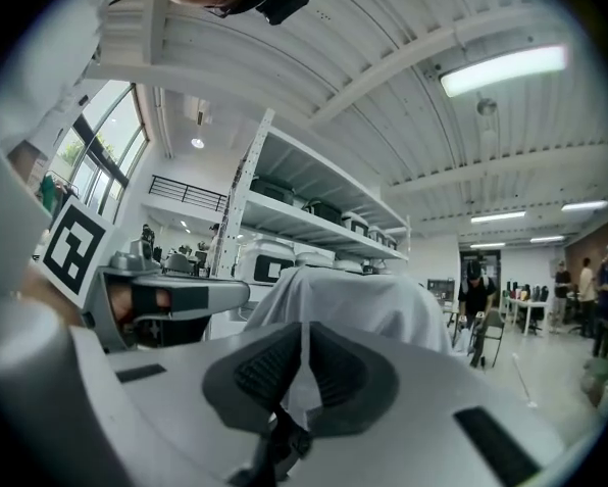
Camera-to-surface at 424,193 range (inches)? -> 97.8 inches
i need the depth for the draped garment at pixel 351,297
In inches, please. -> 6.5 inches
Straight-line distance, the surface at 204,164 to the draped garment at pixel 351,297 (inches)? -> 298.3 inches
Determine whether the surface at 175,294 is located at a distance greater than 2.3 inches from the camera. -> yes
